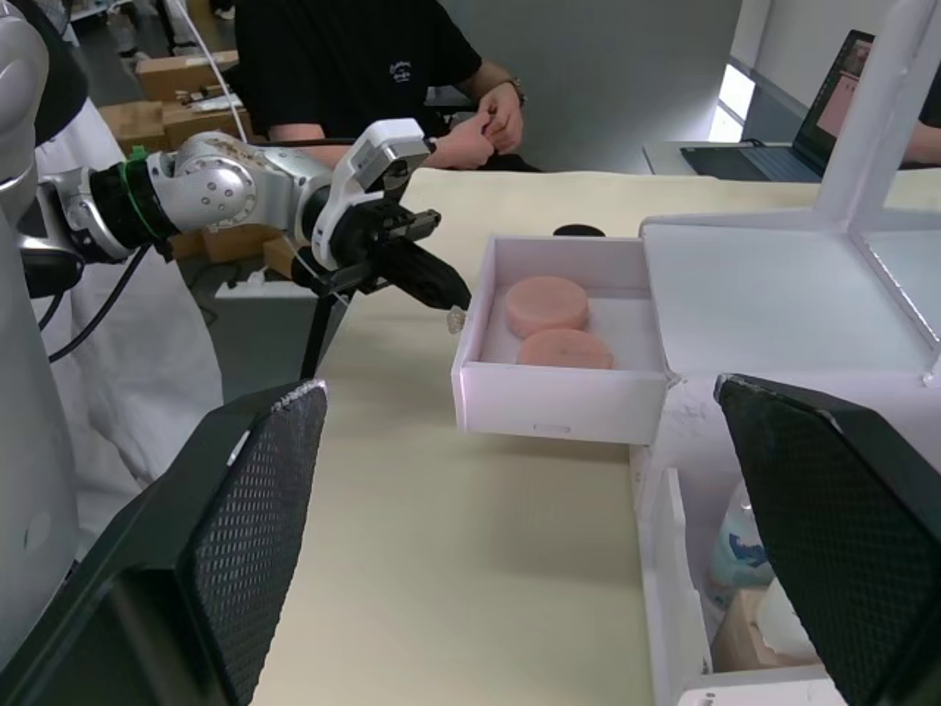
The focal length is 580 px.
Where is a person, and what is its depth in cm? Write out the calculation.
Location: (368, 58)
Endpoints: (238, 63), (517, 81)
Size in pixels = √((517 - 238)² + (81 - 63)²) = 280 px
Real size ≈ 54.1 cm
Distance = focal length · real size / size in pixels = 580 · 54.1 / 280 = 112.1 cm
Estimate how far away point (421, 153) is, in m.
0.375
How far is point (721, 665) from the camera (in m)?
0.240
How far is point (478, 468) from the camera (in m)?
0.382
